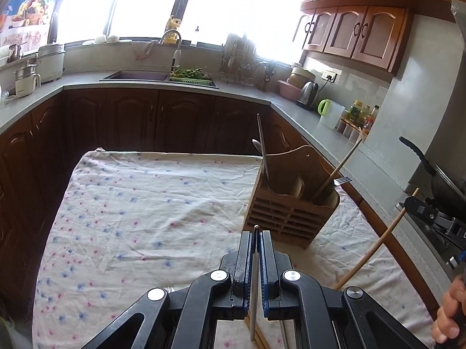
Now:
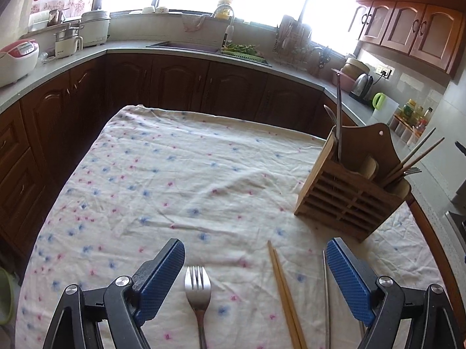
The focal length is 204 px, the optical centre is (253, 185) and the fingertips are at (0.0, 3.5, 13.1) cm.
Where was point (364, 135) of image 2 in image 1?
[292, 159]
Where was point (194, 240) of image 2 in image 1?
[162, 267]
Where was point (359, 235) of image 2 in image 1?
[302, 243]
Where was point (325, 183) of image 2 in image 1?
[260, 206]
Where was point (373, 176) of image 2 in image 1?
[300, 194]
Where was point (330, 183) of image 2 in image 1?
[264, 206]
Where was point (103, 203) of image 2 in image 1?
[86, 246]
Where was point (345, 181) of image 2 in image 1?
[277, 203]
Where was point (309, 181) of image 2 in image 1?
[249, 204]
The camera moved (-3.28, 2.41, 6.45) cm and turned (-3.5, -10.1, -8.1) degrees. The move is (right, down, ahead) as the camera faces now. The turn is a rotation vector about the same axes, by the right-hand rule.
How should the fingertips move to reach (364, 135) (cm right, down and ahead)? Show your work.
In image 1: (292, 159)
Lens distortion: too large to triangulate
Depth: about 27.4 cm
Right of the camera: about 17.1 cm
Down from the camera: about -7.6 cm
Offset = (right, down, depth) - fingertips = (17.1, -7.6, 27.4) - (0.0, 3.5, 13.1) = (17.1, -11.1, 14.3) cm
Would closing now pinch that exact spot? no
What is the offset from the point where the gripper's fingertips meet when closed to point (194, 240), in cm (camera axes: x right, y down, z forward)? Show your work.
In image 1: (162, 267)
Lens distortion: too large to triangulate
Depth: about 24.1 cm
Right of the camera: about -7.3 cm
Down from the camera: about 6.9 cm
Offset = (right, down, depth) - fingertips = (-7.3, 6.9, 24.1) - (0.0, 3.5, 13.1) = (-7.3, 3.4, 11.0) cm
Would closing now pinch that exact spot? no
